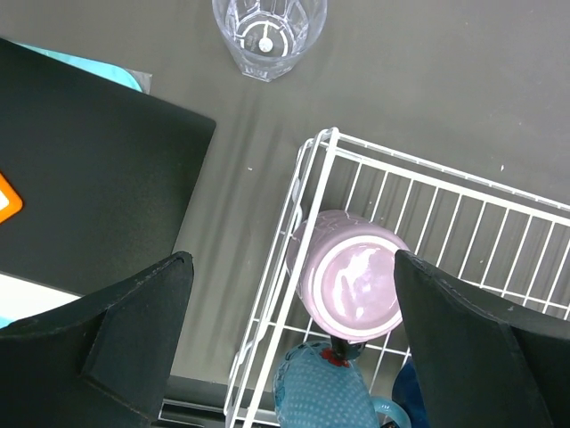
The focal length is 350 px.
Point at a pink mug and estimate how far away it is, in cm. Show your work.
Location: (345, 287)
Edge pixels: (339, 337), (372, 223)
Span in pixels = √((372 - 339)² + (337 - 223)²) = 119 px
True span ≈ 8.2 cm
Distance from the camera = focal length × true span / span in pixels = 350 × 8.2 / 119 = 24.1 cm
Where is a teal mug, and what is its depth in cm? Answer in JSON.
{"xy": [319, 388], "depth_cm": 25.9}
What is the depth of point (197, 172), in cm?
33.7
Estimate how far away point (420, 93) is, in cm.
36.3
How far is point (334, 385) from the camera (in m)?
0.261
